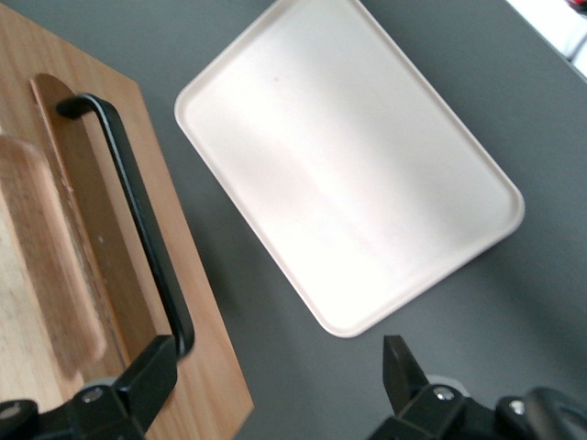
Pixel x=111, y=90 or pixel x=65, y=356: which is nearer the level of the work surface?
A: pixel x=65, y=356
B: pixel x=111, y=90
B

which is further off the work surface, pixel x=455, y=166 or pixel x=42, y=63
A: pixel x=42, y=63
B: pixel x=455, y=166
A

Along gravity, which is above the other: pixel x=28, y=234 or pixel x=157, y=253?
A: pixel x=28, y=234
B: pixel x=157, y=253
A

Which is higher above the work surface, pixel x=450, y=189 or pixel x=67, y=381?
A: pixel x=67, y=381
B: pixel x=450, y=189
A

